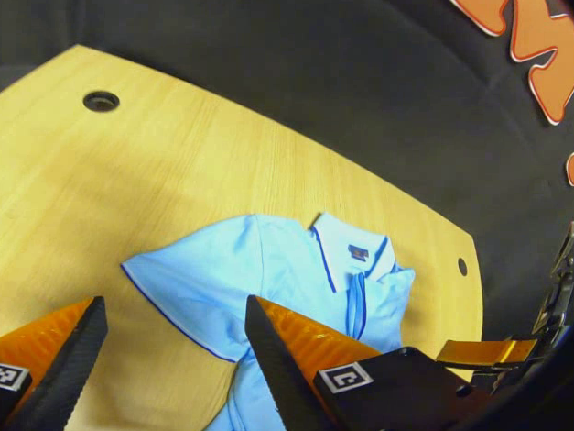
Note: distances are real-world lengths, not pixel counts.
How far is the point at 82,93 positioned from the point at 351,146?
0.453m

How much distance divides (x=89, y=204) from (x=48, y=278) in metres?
0.101

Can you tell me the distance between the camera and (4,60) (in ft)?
0.880

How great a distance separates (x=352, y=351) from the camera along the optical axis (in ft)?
0.351

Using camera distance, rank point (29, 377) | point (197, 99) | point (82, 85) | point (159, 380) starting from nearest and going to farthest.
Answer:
point (29, 377) → point (159, 380) → point (82, 85) → point (197, 99)

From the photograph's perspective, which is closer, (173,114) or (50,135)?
(50,135)

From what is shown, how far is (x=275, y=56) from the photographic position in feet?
1.256

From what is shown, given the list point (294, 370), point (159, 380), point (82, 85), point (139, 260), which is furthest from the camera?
point (82, 85)

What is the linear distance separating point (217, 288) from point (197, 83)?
37.4cm

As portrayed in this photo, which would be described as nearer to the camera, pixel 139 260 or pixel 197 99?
pixel 139 260

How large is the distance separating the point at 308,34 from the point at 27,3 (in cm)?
47.6

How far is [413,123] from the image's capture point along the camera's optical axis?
440mm

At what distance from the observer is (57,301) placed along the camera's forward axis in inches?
7.49

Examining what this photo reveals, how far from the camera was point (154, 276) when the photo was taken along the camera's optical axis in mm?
255

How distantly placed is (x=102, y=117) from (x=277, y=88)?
0.276m

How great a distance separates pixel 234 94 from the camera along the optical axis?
447mm

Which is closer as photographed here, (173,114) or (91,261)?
(91,261)

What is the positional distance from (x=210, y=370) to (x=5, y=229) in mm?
251

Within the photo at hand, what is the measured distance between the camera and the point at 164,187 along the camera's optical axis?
0.315 metres

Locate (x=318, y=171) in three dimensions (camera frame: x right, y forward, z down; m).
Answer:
(0.054, 0.488, -0.081)

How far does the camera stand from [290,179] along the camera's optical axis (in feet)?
1.448

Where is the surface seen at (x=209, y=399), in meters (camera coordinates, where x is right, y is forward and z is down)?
(-0.049, 0.217, 0.194)

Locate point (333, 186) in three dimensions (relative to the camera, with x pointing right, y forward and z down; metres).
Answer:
(0.079, 0.485, -0.051)
